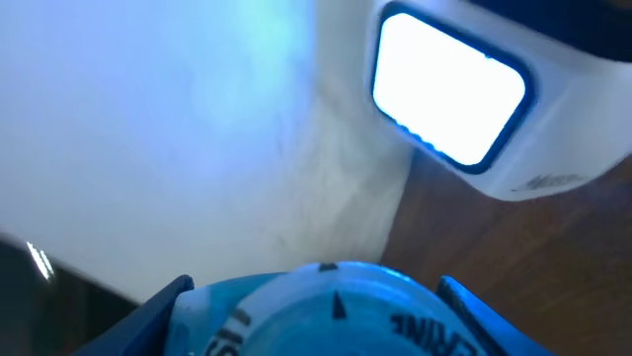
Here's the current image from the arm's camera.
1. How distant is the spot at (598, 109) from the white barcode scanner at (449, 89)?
about 57 millimeters
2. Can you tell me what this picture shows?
A gripper holds a blue, rounded item with printed lettering near a white device that has a brightly glowing window, with a large pale surface and a brown surface behind.
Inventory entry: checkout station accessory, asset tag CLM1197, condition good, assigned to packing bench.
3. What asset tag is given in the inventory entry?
The asset tag is CLM1197.
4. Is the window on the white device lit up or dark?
It is lit up and glowing bright white.
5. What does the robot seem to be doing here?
Probably scanning a held item
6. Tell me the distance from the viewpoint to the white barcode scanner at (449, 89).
about 154 millimeters
